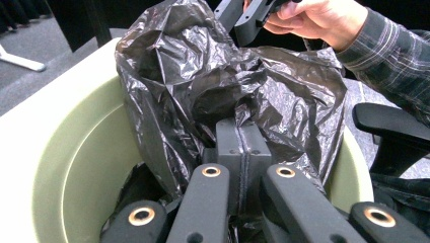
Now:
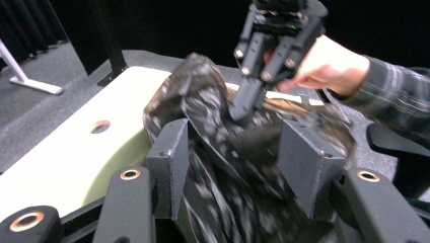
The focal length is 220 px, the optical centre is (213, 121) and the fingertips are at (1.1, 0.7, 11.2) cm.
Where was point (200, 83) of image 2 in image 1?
[181, 18]
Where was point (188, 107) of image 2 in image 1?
[163, 45]
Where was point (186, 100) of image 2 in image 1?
[163, 37]
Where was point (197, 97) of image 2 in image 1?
[180, 38]
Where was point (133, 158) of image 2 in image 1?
[101, 113]
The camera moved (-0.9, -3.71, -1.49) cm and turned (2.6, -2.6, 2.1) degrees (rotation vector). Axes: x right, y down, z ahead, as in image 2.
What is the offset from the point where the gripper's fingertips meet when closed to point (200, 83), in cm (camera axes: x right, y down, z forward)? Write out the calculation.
Same point in image 1: (181, 18)
Lens distortion: small
Without the rotation = (181, 18) rotated by (-2.6, 2.6, -2.1) degrees = (188, 32)
Shift in y = 32 - 83 = -51 px
Pixels from centre = 32 - 121 = -89 px
Depth = (focal length * move down - pixels from centre * move ahead) / shift = (220 * (-3.71) - (-89) * (-1.49)) / (-51) = (-816.2 - 132.61) / (-51) = -948.81 / (-51) = 18.6 cm
Right of the camera = (x - centre x) * depth / focal length = (200 - 213) * 18.6 / 220 = -1.1 cm
Down from the camera = (y - centre y) * depth / focal length = (83 - 121) * 18.6 / 220 = -3.2 cm
From the fingertips = (right, down, depth) - fingertips = (-1.1, -3.2, 18.6) - (1.1, 0.7, 11.2) = (-2.2, -3.9, 7.4) cm
Between the fingers? no
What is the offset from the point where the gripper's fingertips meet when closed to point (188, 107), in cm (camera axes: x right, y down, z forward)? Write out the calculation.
Same point in image 1: (163, 45)
Lens distortion: small
Without the rotation = (163, 45) rotated by (-2.6, 2.6, -2.1) degrees = (172, 58)
Shift in y = 58 - 107 = -49 px
Pixels from centre = 58 - 121 = -63 px
Depth = (focal length * move down - pixels from centre * move ahead) / shift = (220 * (-3.71) - (-63) * (-1.49)) / (-49) = (-816.2 - 93.87) / (-49) = -910.07 / (-49) = 18.6 cm
Right of the camera = (x - centre x) * depth / focal length = (188 - 213) * 18.6 / 220 = -2.1 cm
Down from the camera = (y - centre y) * depth / focal length = (107 - 121) * 18.6 / 220 = -1.2 cm
From the fingertips = (right, down, depth) - fingertips = (-2.1, -1.2, 18.6) - (1.1, 0.7, 11.2) = (-3.2, -1.9, 7.4) cm
Between the fingers? no
